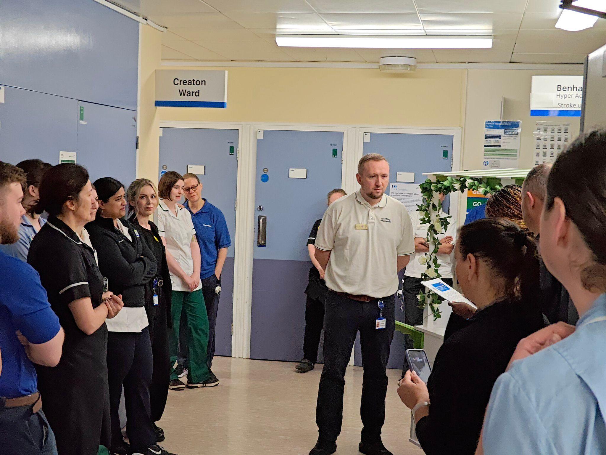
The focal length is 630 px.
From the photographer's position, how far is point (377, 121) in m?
6.50

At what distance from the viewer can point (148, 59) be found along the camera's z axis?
16.0 feet

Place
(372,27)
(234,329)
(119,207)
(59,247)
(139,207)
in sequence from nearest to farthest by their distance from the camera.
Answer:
(59,247)
(119,207)
(139,207)
(372,27)
(234,329)

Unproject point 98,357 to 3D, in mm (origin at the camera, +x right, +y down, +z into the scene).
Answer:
(-869, 551, 2680)

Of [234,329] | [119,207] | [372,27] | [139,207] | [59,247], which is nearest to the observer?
[59,247]

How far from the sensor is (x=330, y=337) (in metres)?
3.91

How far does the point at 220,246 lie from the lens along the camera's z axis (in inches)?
224

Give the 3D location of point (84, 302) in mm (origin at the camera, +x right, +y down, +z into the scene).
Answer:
(-890, 306, 2566)

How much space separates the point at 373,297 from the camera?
3873mm

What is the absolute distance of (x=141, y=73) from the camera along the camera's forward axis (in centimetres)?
477

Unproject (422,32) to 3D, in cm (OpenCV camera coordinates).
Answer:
(95, -154, 500)

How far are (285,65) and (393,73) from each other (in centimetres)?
111

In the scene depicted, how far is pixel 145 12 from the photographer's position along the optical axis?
456 cm

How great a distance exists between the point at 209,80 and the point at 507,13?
2.17 m

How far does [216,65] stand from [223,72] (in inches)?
79.2

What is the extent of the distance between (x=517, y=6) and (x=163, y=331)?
3.09m

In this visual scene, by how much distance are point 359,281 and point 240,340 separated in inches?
122

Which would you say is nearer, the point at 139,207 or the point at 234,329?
the point at 139,207

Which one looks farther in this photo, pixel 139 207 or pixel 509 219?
pixel 139 207

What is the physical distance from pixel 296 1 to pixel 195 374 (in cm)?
314

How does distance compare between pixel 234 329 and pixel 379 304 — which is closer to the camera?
pixel 379 304

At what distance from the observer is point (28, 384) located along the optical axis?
197cm

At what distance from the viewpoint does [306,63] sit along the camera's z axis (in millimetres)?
6500
